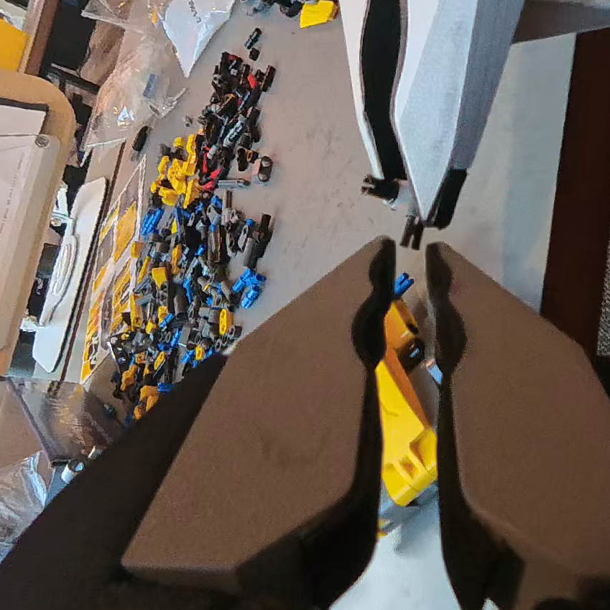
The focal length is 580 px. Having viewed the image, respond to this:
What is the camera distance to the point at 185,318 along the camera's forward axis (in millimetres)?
395

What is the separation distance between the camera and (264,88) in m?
0.370

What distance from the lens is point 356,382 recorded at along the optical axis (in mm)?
90

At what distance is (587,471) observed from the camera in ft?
0.230

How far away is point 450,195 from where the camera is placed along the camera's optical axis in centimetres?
12.8

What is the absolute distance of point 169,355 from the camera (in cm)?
39.7

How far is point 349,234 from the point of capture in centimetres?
25.6

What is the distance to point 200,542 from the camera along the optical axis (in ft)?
0.231

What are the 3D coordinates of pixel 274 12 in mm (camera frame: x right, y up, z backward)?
(-17, 195, -394)

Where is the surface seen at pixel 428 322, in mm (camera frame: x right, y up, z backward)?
(43, -6, -193)

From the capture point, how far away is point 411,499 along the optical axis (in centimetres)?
16.8
